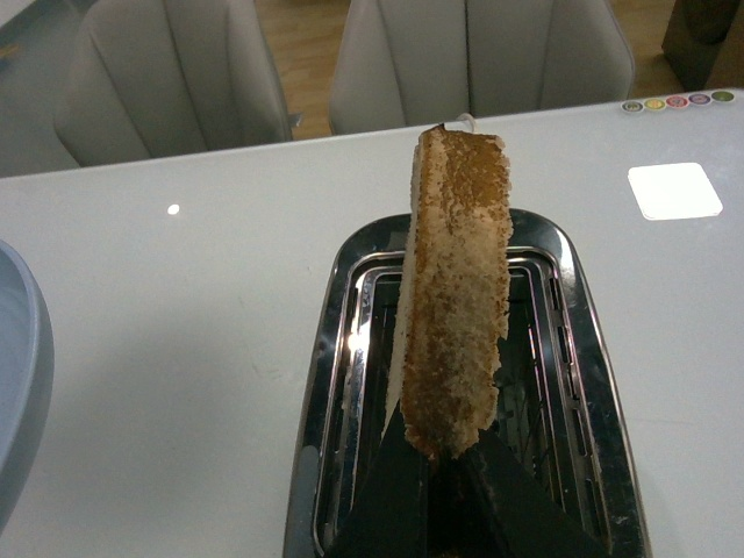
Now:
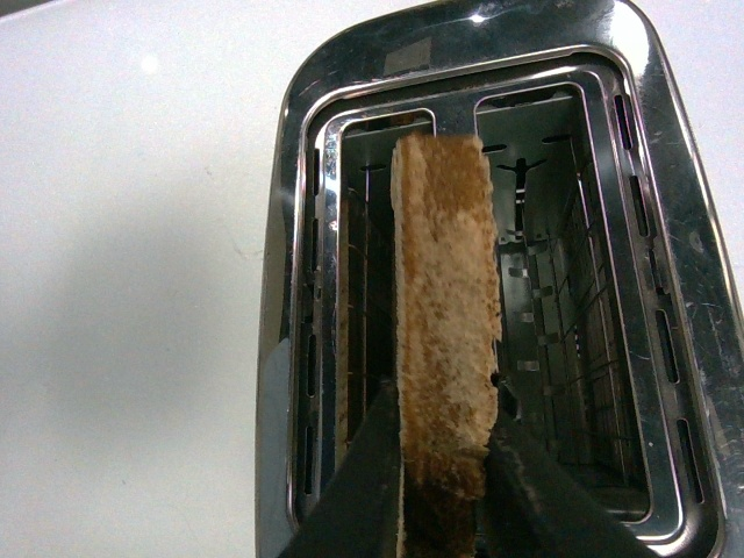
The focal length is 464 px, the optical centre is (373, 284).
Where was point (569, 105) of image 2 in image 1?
[521, 280]
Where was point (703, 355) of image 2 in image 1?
[598, 434]
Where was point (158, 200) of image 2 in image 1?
[191, 318]
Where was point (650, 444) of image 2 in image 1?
[567, 491]
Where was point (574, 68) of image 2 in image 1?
[525, 259]
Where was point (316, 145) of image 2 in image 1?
[356, 286]
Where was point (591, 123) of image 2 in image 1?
[534, 293]
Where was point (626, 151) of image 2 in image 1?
[555, 311]
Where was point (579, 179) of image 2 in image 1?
[529, 328]
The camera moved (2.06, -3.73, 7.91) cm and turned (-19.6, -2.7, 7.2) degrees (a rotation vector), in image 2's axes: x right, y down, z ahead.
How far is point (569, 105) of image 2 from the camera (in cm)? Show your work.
Same point in image 1: (521, 280)
Lens distortion: small
Without the rotation = (521, 280) rotated by (19.6, 2.7, -7.2) degrees = (545, 91)
Disparity in x = 545 - 569 = -24 px
Pixels from centre = 545 - 373 = 172 px
Depth = (focal length * move right - pixels from centre * move ahead) / disparity = (464 * 2.06 - 172 * 7.91) / (-24) = (955.84 - 1360.52) / (-24) = -404.68 / (-24) = 16.9 cm
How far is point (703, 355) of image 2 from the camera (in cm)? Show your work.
Same point in image 1: (598, 434)
Lens distortion: small
Without the rotation = (598, 434) rotated by (19.6, 2.7, -7.2) degrees = (623, 242)
Disparity in y = 242 - 355 = -113 px
Pixels from centre = 242 - 284 = -42 px
Depth = (focal length * move down - pixels from centre * move ahead) / disparity = (464 * (-3.73) - (-42) * 7.91) / (-113) = (-1730.72 - (-332.22)) / (-113) = -1398.5 / (-113) = 12.4 cm
